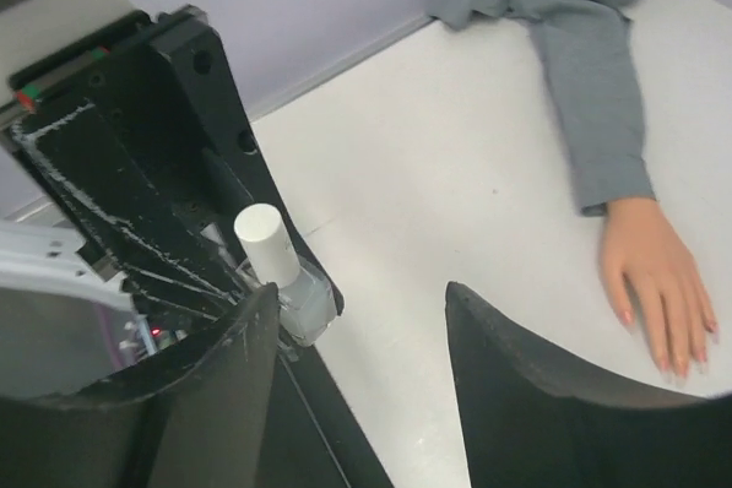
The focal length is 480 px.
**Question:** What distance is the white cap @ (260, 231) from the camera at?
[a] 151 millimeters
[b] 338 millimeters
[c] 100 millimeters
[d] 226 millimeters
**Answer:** a

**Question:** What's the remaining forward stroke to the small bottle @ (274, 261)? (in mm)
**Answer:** 13 millimeters

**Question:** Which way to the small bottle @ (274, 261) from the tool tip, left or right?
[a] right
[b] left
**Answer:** b

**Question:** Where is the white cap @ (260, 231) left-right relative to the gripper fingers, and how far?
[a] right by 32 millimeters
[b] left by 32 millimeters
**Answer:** b

